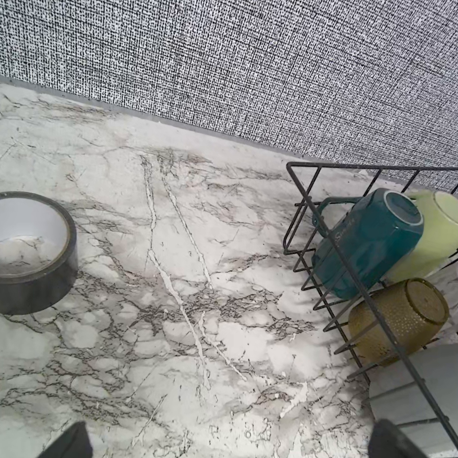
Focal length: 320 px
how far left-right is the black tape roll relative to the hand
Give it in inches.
8.2 inches to the left

